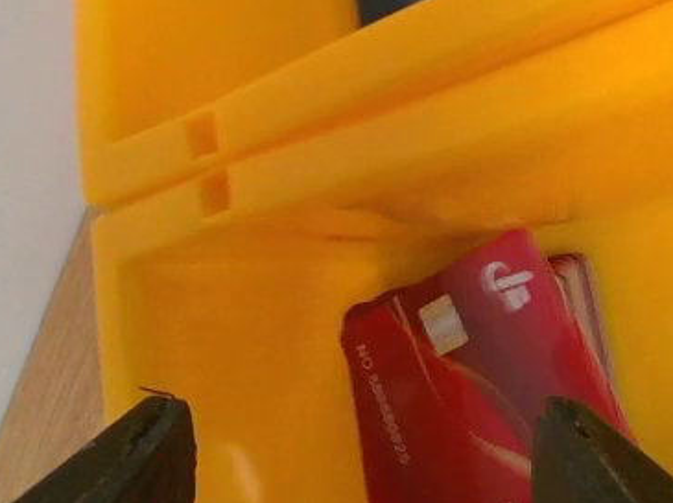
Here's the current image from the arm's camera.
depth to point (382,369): 0.163 m.
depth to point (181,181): 0.118 m.
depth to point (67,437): 0.270 m.
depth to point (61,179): 0.258 m.
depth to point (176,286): 0.133 m.
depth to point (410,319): 0.160 m.
